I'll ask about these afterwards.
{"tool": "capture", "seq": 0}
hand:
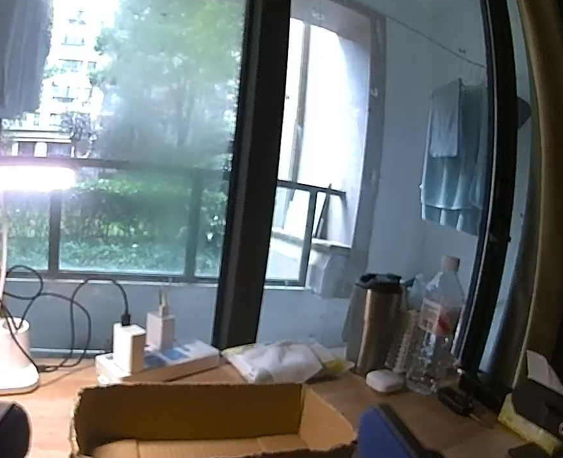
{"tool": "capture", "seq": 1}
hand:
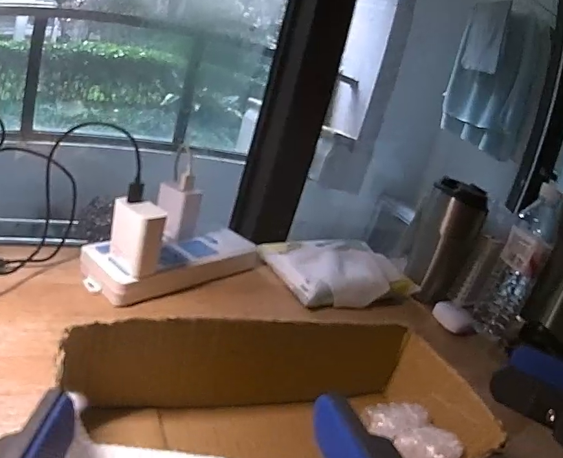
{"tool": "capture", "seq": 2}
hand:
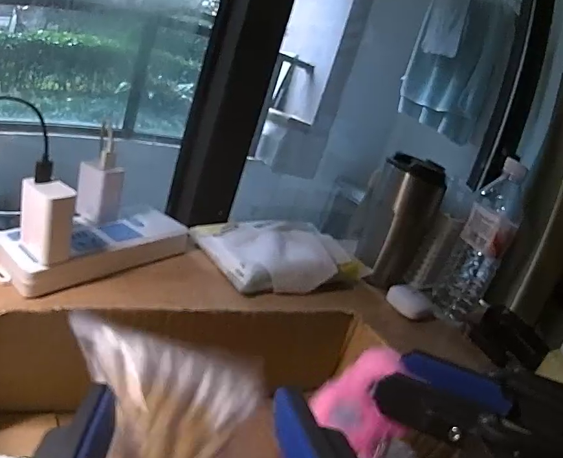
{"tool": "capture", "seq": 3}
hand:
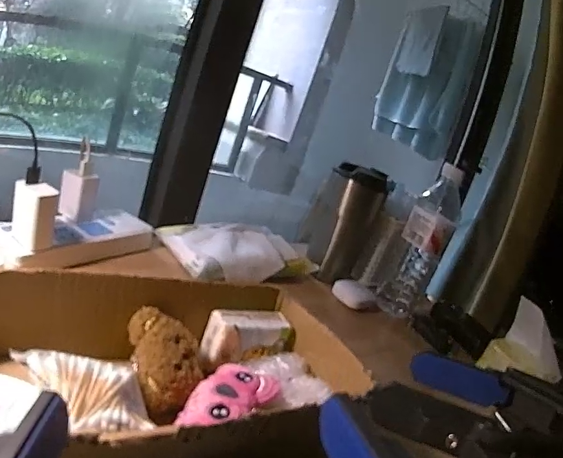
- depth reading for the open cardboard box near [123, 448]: 142 mm
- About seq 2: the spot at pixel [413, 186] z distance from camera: 466 mm
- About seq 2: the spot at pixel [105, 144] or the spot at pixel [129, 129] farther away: the spot at pixel [129, 129]
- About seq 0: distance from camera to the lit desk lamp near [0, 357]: 399 mm
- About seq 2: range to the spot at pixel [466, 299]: 466 mm
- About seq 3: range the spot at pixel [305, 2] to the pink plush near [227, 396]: 918 mm
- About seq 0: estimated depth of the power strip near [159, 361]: 532 mm
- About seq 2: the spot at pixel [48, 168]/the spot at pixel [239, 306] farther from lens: the spot at pixel [239, 306]
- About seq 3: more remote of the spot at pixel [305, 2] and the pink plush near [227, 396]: the spot at pixel [305, 2]
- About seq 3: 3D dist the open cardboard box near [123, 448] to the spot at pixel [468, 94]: 1222 mm
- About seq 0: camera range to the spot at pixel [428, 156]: 1929 mm
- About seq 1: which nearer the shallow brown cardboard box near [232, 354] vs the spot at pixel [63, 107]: the shallow brown cardboard box near [232, 354]
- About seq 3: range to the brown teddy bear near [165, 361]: 236 mm
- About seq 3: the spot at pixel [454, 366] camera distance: 198 mm
